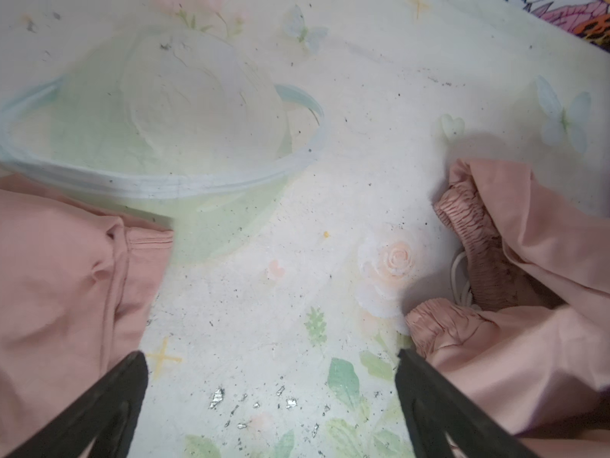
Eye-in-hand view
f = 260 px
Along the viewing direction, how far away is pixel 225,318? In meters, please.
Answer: roughly 0.223 meters
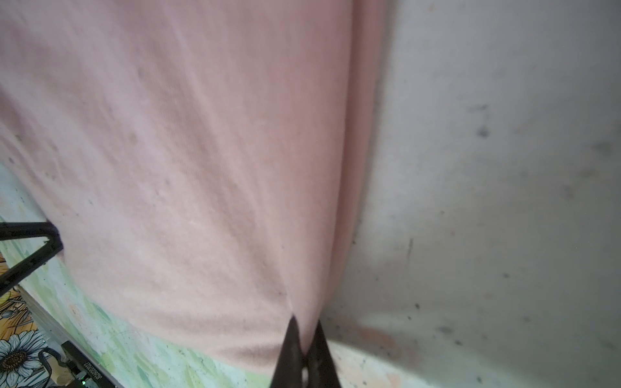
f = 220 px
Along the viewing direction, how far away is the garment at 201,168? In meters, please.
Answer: roughly 0.075 meters
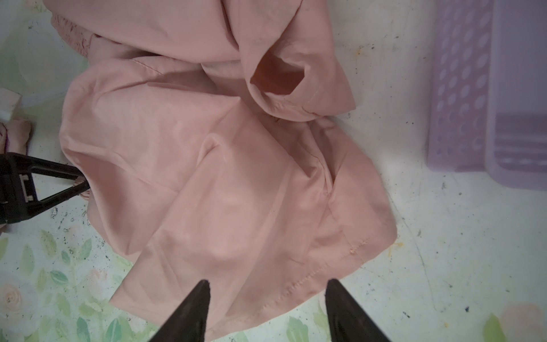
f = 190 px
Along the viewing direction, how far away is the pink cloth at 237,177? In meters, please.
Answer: roughly 0.163 meters
